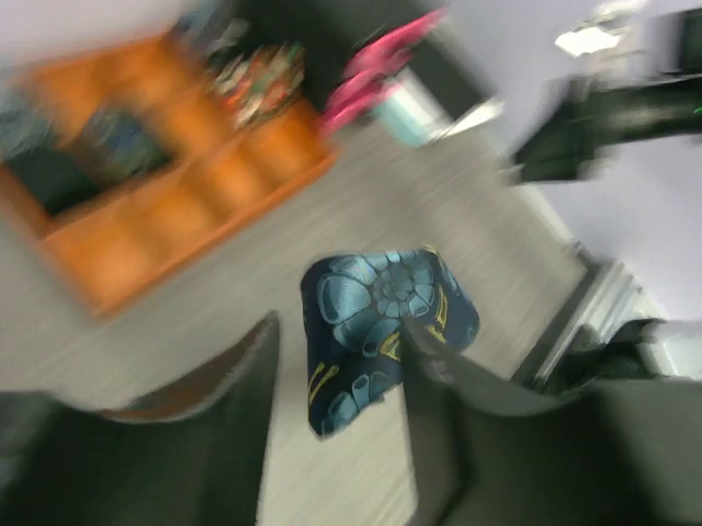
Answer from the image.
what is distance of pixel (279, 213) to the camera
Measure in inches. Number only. 22.6
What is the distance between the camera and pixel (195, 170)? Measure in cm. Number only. 51.7
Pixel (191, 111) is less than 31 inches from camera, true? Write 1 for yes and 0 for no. 1
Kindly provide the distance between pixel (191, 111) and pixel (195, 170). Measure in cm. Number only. 9.5
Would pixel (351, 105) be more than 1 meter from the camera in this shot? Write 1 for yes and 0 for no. 0
